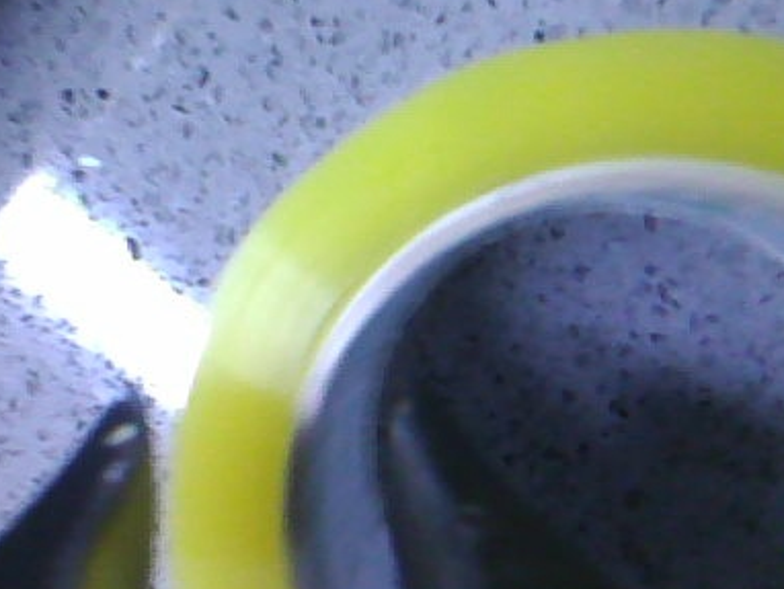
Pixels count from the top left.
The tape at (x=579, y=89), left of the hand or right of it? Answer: right
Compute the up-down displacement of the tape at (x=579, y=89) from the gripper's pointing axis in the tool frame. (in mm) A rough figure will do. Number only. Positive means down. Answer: -40
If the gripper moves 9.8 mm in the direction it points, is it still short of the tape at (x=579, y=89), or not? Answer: yes
